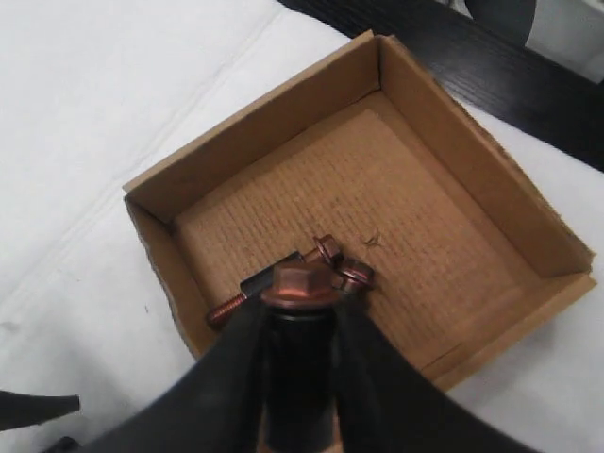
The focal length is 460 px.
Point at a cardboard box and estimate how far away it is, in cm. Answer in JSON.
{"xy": [357, 151], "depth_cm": 26.3}
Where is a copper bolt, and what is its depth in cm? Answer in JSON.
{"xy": [300, 287], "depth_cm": 10.8}
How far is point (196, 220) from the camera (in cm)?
26.1
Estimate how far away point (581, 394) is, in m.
0.21
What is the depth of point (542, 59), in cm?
27.3
